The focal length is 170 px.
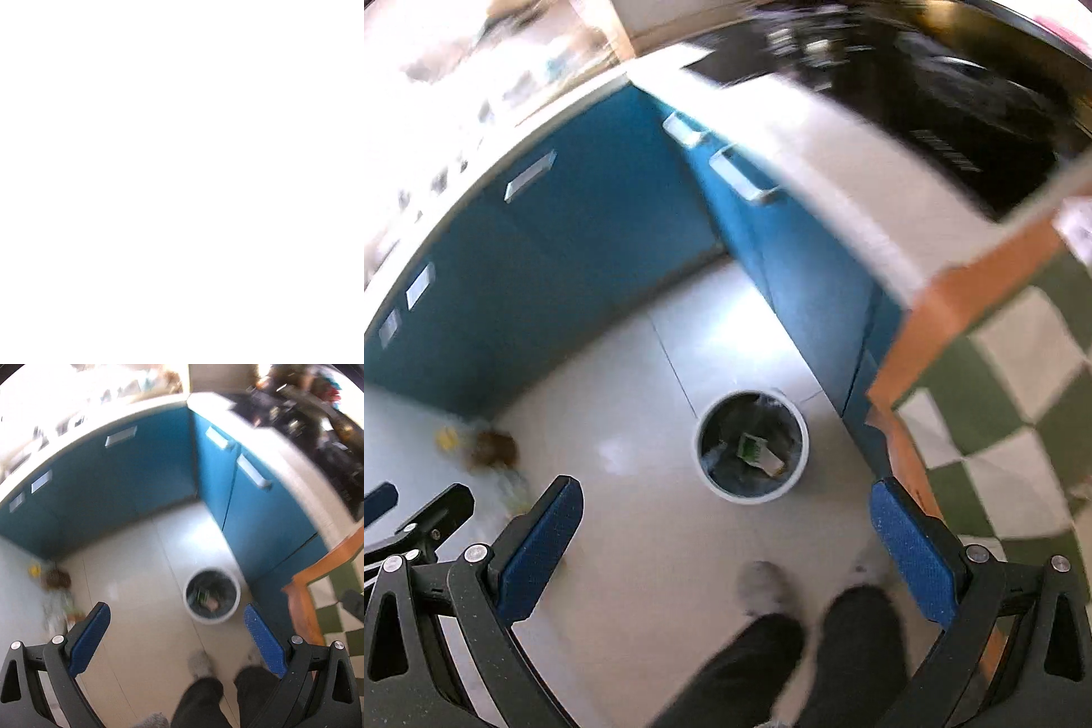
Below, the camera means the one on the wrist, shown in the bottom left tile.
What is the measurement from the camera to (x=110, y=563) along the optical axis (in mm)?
1090

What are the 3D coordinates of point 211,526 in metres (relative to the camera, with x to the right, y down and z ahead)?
(0.190, -0.128, 1.111)

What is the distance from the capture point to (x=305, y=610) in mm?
334

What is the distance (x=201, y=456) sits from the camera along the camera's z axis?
75.1 centimetres

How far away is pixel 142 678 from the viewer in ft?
2.521

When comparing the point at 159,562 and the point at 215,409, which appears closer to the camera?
the point at 215,409

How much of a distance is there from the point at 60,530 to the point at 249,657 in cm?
138.6

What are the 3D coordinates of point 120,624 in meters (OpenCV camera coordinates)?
(-0.371, 0.473, 0.921)

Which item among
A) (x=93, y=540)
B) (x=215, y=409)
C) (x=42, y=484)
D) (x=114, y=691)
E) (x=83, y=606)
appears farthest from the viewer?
(x=93, y=540)

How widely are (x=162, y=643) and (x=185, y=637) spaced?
5.39 inches

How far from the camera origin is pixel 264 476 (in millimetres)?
381

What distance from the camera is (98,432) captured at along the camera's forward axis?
0.522 m

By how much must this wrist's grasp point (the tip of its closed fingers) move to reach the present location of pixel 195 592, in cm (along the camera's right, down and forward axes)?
(6.6, 18.1, 66.9)

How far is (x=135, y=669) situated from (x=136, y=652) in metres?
0.121

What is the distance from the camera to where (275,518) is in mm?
422

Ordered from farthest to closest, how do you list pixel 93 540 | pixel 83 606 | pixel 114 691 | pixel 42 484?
1. pixel 93 540
2. pixel 83 606
3. pixel 114 691
4. pixel 42 484

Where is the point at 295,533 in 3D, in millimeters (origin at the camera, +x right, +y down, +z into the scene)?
(277, -33, 350)

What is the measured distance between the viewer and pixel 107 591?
101.1 centimetres

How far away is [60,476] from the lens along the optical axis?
604 millimetres

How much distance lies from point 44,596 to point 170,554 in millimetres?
937

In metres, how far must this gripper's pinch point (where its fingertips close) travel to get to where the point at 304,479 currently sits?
0.359

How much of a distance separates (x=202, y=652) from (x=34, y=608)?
106.3 cm

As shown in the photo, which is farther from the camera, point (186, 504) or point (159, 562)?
point (186, 504)

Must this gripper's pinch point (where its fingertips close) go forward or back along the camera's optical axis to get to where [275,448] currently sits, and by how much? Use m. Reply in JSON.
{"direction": "forward", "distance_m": 0.194}

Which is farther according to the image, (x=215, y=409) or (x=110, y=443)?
(x=110, y=443)

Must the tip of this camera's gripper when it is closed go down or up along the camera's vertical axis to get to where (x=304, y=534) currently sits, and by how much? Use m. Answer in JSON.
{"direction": "up", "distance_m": 0.070}

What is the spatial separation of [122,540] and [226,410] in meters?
1.009
